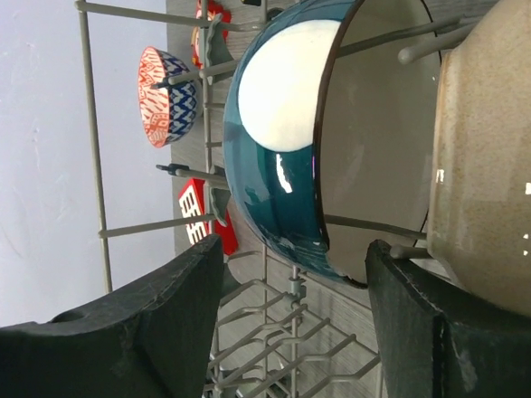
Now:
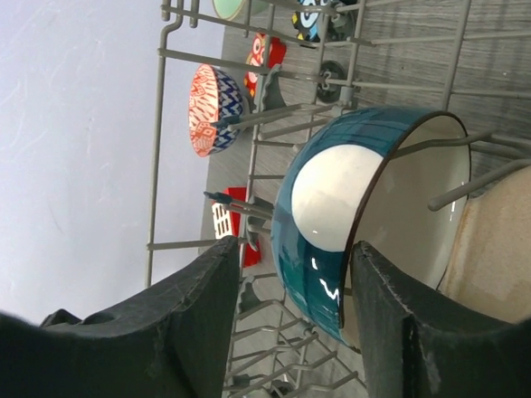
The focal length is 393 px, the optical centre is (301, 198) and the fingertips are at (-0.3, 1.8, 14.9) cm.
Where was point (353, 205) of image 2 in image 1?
[313, 83]
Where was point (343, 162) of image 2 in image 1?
[294, 40]
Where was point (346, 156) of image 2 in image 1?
[296, 34]
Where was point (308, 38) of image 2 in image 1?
out of view
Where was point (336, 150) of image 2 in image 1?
[284, 33]
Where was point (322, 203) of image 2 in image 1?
[275, 91]
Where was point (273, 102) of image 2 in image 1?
[220, 57]
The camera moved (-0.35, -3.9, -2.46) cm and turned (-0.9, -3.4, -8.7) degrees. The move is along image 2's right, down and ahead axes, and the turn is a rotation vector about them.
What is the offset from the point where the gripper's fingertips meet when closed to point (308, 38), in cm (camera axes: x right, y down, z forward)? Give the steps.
In image 1: out of view, so can't triangulate
Depth by eye ≈ 35.9 cm
Right of the camera = (x - centre x) × depth / focal length = (308 - 301) × 35.9 / 393 = 0.6 cm
Down from the camera = (y - centre y) × depth / focal length = (38 - 198) × 35.9 / 393 = -14.6 cm
From the fingertips = (right, down, depth) - fingertips = (0.6, -14.6, 35.9) - (-0.3, 1.8, 14.9) = (0.9, -16.4, 21.0) cm
Between the fingers? no
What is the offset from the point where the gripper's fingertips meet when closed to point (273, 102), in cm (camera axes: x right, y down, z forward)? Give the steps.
In image 1: (220, 57)
Lens distortion: small
Corrected for the turn = (220, 57) rotated by (0.9, 3.4, 8.7) degrees = (266, 42)
Shift in y = 42 - 102 = -60 px
Pixels from centre = 42 - 198 = -156 px
Depth = (focal length × move down - pixels from centre × move ahead) / shift = (393 × (-3.9) - (-156) × (-2.46)) / (-60) = (-1532.7 - 383.76) / (-60) = -1916.46 / (-60) = 31.9 cm
Right of the camera = (x - centre x) × depth / focal length = (273 - 301) × 31.9 / 393 = -2.3 cm
Down from the camera = (y - centre y) × depth / focal length = (102 - 198) × 31.9 / 393 = -7.8 cm
From the fingertips = (right, down, depth) - fingertips = (-2.3, -7.8, 31.9) - (-0.3, 1.8, 14.9) = (-2.0, -9.6, 17.0) cm
Between the fingers? no
